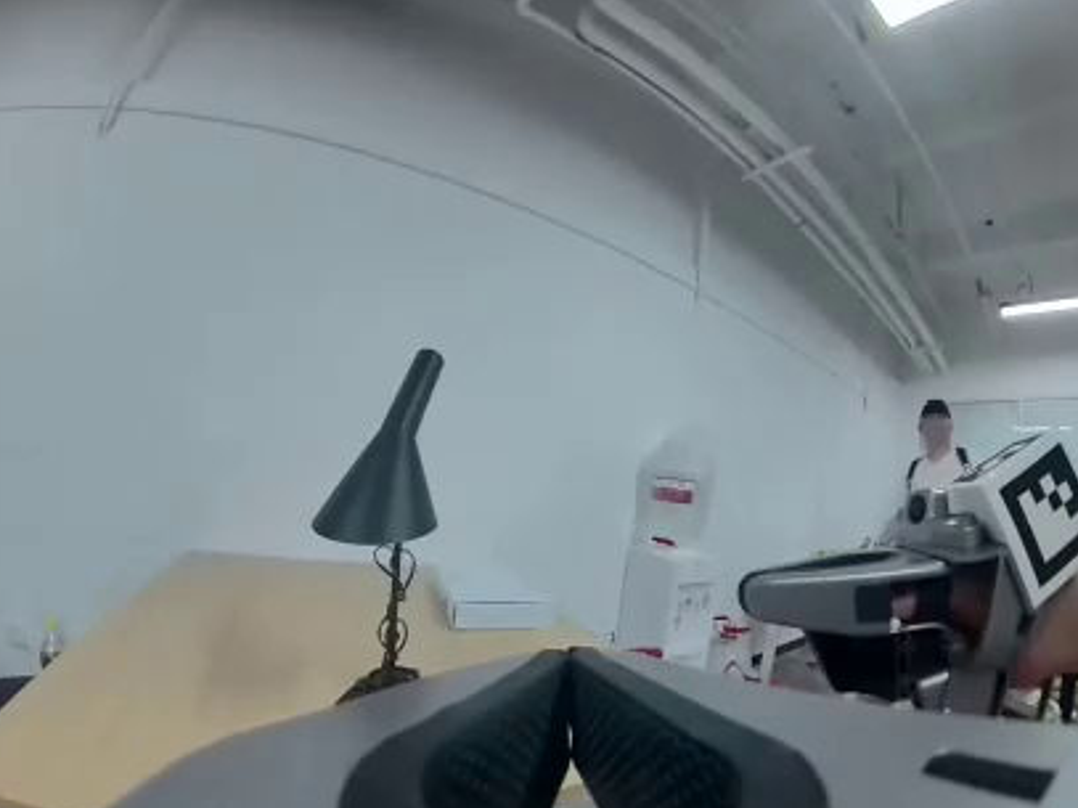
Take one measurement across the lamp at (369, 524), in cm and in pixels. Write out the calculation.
Real span ≈ 13.3 cm
Opposite edges: (313, 523), (432, 527)
Apparent span = √((432 − 313)² + (527 − 523)²) = 119 px
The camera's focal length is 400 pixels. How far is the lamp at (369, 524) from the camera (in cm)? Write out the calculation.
Distance = focal length × real span ÷ apparent span = 400 × 13.3 ÷ 119 = 44.7 cm
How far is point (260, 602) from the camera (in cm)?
71.7
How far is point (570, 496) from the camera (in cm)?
154.6
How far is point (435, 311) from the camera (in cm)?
129.0
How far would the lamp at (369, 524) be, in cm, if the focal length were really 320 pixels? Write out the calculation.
Distance = focal length × real span ÷ apparent span = 320 × 13.3 ÷ 119 = 35.8 cm
